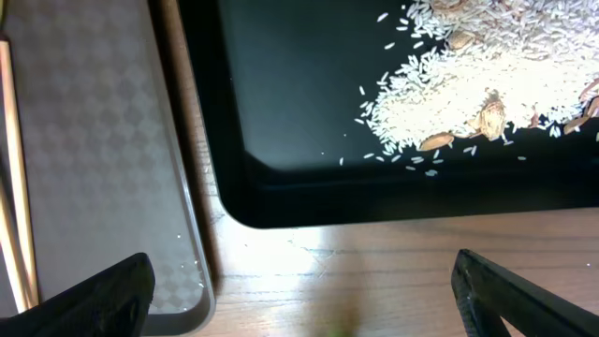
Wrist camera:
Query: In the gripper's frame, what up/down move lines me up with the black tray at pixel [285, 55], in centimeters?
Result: 5.6 up
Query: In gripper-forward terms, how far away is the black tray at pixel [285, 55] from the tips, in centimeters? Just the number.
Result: 13.1
